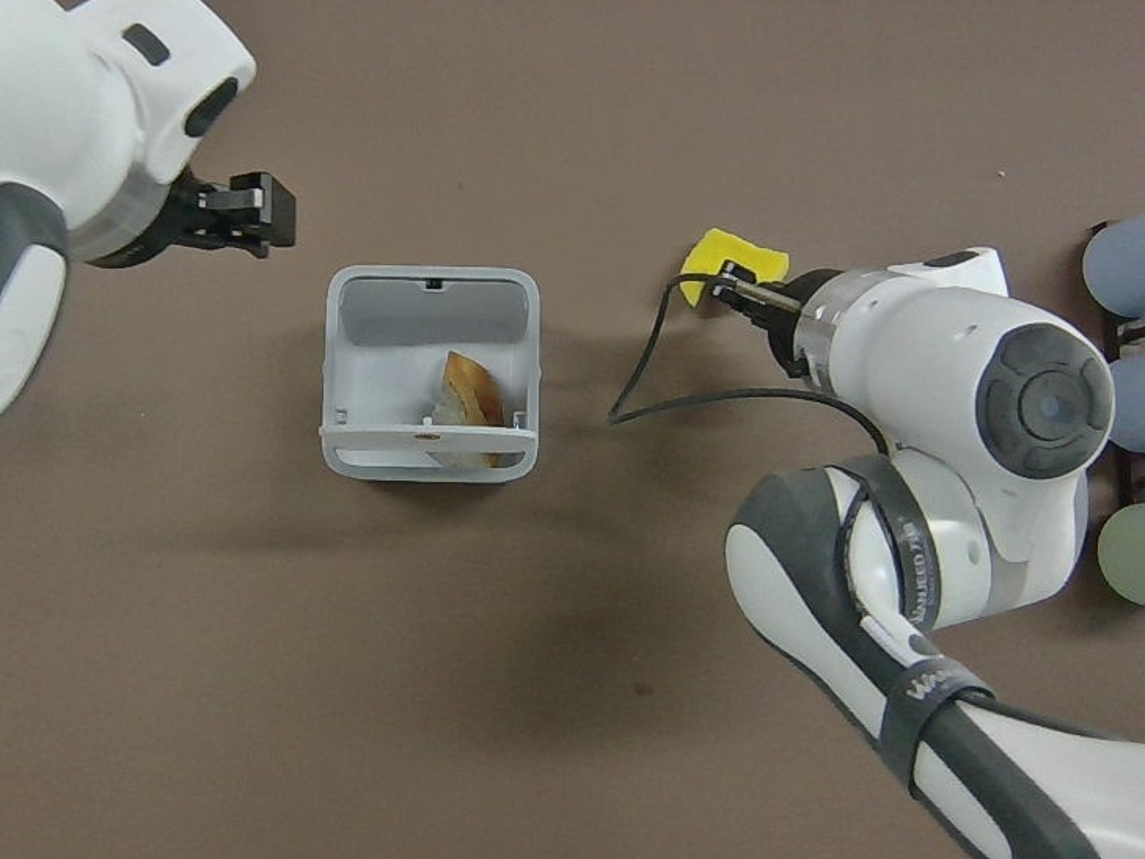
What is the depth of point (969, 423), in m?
0.503
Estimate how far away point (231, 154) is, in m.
0.904
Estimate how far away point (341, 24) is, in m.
0.926
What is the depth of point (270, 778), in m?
0.839
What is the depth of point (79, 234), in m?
0.444
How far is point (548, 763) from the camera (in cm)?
84.4
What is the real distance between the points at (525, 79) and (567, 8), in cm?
7.3
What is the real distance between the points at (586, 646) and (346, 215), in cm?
40.2
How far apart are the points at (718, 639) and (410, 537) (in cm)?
25.8
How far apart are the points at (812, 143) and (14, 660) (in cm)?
78.0
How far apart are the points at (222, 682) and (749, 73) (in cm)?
67.1
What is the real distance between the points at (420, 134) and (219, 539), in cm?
37.6
